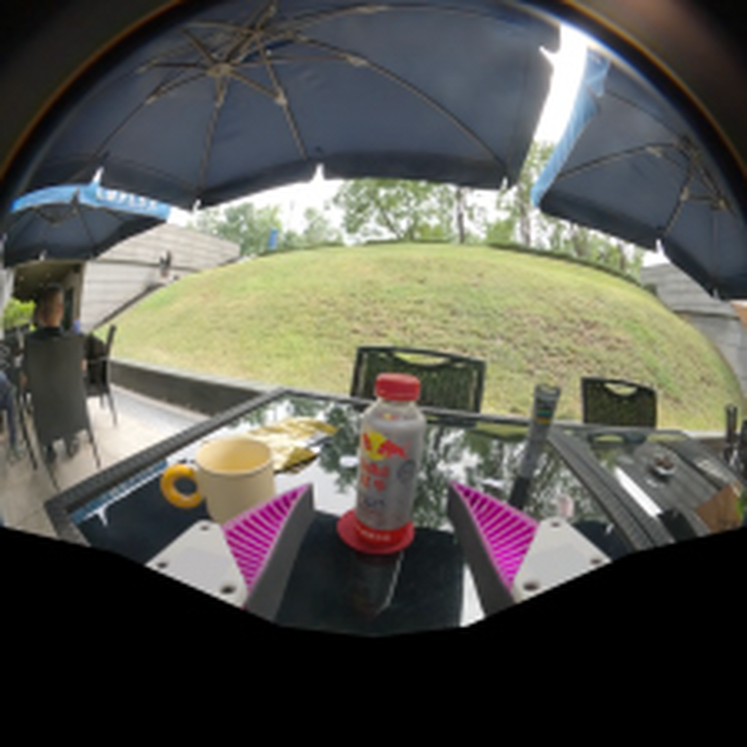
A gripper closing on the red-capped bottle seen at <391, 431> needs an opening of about 2.0 inches.
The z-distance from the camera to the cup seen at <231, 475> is 9.6 inches.
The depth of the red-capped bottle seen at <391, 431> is 9.4 inches.
